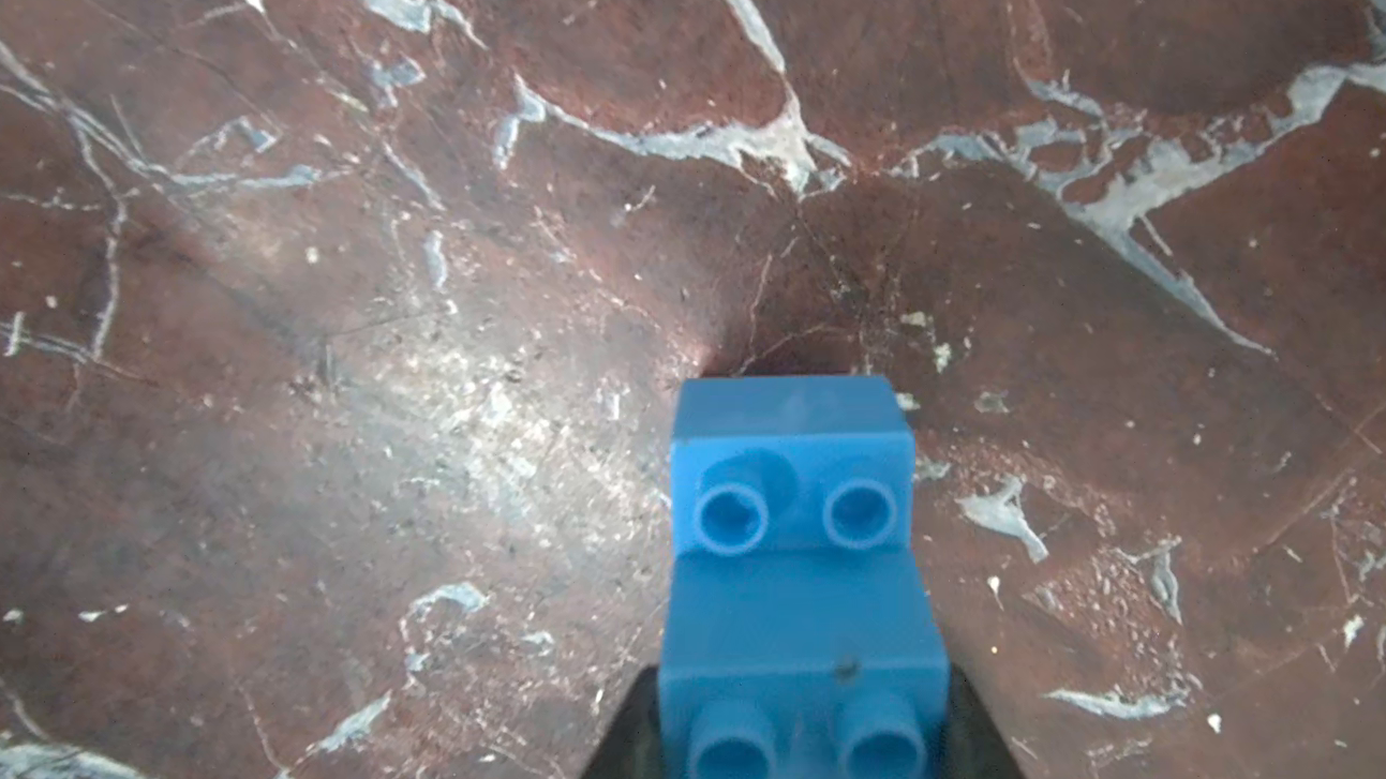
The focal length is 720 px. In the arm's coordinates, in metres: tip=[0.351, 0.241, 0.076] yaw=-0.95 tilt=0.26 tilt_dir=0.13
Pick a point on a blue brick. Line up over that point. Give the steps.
Blue brick: pixel (802, 691)
Going straight down, the gripper lands at: (800, 702)
Gap right in the image: about -0.001 m
Gap up in the image: about 0.014 m
Image right, in the arm's axes = (cos(yaw), sin(yaw)) = (cos(-0.95), sin(-0.95)) = (0.582, -0.813)
Image up, in the arm's axes = (-sin(yaw), cos(yaw)) = (0.813, 0.582)
Move = gap right * image right + gap up * image up = -0.001 * (0.582, -0.813) + 0.014 * (0.813, 0.582) = (0.011, 0.009) m
Target = tip + move = (0.351, 0.241) + (0.011, 0.009) = (0.362, 0.250) m
Distance to move = sqrt(0.011^2 + 0.009^2) = 0.014 m
Already lined up (within 0.02 m)? 0.014 < 0.02, so yes
